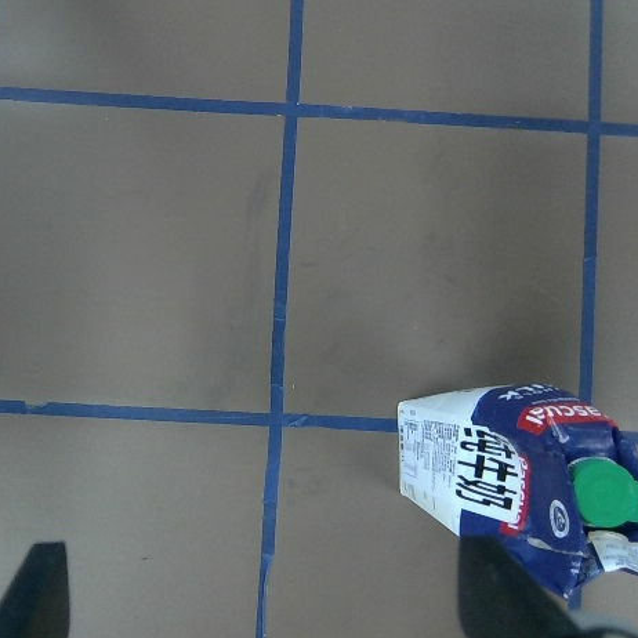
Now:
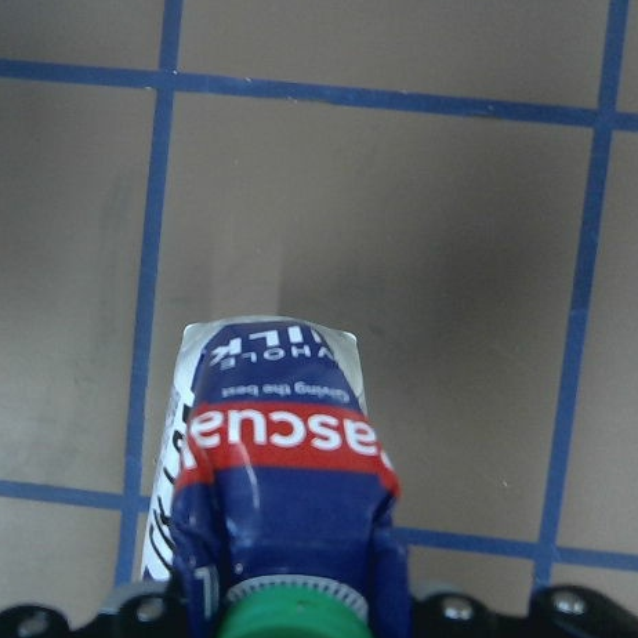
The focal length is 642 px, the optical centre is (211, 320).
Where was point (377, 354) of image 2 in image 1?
[452, 297]
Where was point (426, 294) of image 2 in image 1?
[483, 253]
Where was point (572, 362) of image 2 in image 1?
[589, 297]
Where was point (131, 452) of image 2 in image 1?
[275, 381]
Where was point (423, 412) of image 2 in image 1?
[488, 338]
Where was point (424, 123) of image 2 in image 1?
[473, 134]
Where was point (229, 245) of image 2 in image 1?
[341, 223]
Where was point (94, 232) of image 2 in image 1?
[242, 218]
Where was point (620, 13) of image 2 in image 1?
[598, 57]
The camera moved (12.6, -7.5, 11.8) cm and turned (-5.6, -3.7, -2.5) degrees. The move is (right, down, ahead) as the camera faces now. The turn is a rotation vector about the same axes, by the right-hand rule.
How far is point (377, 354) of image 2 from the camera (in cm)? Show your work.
Same point in image 1: (452, 297)
Lens distortion: small
With the camera's turn undone = (452, 297) rotated by (5.6, 3.7, 2.5) degrees = (505, 244)
Disparity in x = 505 - 377 = 128 px
Pixels from centre = 505 - 211 = 294 px
Depth = (focal length * move right - pixels from centre * move ahead) / disparity = (642 * 12.6 - 294 * 11.8) / 128 = (8089.2 - 3469.2) / 128 = 4620 / 128 = 36.1 cm
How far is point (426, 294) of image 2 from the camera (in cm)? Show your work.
Same point in image 1: (483, 253)
Lens distortion: small
With the camera's turn undone = (483, 253) rotated by (5.6, 3.7, 2.5) degrees = (542, 199)
Disparity in x = 542 - 426 = 116 px
Pixels from centre = 542 - 211 = 331 px
Depth = (focal length * move right - pixels from centre * move ahead) / disparity = (642 * 12.6 - 331 * 11.8) / 116 = (8089.2 - 3905.8) / 116 = 4183.4 / 116 = 36.1 cm
